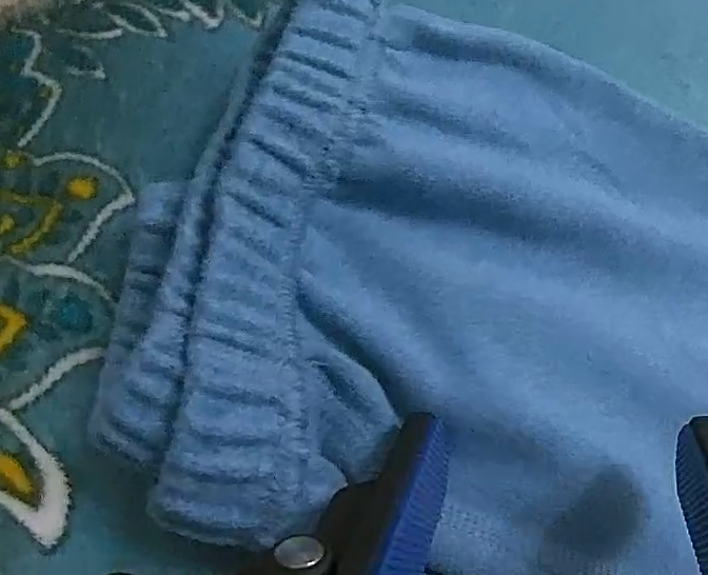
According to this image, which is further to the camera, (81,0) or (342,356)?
(81,0)

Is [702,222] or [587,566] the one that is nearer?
[587,566]

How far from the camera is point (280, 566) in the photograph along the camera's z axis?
0.079m

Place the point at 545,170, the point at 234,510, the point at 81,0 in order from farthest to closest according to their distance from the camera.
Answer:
the point at 81,0
the point at 545,170
the point at 234,510

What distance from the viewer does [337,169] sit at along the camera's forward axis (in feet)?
0.472

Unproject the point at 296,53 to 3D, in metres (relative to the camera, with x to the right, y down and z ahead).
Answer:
(-0.016, -0.055, 0.148)

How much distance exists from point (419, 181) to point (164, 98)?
0.080m

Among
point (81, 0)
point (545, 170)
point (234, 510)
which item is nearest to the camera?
point (234, 510)

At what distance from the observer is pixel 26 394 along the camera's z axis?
5.33 inches

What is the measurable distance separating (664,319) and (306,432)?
3.73 inches

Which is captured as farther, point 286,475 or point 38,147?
point 38,147

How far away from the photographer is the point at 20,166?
0.513 ft

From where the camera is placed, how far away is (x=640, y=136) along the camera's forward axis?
0.166 meters

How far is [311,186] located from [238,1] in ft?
0.296

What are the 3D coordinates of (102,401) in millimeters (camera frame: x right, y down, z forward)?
(-53, 23, 125)

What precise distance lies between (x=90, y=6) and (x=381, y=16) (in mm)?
99

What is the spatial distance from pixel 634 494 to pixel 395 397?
0.057m

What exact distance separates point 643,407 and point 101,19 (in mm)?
190

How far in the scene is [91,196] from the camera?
0.516 feet

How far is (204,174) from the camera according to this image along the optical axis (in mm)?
140

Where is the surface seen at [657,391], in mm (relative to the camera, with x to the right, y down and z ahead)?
(72, 26, 142)

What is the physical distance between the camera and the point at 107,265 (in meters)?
0.151

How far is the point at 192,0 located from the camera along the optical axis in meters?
0.190
